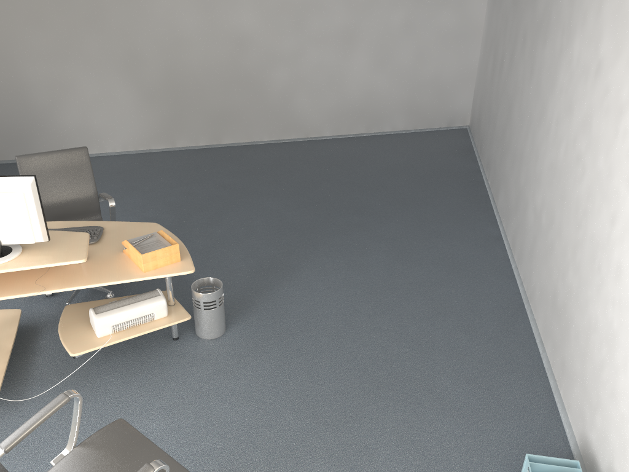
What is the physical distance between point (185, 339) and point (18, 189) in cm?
147

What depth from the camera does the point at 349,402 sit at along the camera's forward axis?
320 centimetres

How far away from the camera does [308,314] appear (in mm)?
3989

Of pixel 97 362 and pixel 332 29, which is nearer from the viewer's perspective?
pixel 97 362

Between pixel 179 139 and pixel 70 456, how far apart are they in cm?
565

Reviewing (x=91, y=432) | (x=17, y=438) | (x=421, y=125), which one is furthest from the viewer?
(x=421, y=125)

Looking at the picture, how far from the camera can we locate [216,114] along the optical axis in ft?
24.0

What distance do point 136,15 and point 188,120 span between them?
4.61ft

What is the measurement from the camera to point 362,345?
12.1ft

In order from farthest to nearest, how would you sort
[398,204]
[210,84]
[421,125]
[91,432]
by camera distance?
[421,125], [210,84], [398,204], [91,432]

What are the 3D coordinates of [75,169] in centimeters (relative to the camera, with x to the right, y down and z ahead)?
(-177, -49, 403)

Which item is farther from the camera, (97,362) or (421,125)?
(421,125)

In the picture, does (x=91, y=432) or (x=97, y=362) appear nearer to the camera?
(x=91, y=432)

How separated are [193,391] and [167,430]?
32 centimetres

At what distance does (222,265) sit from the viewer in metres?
4.62

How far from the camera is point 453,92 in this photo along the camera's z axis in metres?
8.28

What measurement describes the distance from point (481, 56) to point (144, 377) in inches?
264

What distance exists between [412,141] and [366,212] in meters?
2.67

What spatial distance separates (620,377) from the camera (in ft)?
8.15

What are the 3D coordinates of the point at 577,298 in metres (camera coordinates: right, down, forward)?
(1.51, 0.36, 3.12)

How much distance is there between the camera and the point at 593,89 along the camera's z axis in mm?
3157

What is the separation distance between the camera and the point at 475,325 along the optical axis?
3912 mm

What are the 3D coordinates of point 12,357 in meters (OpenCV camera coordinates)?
(-1.95, 0.78, 3.51)
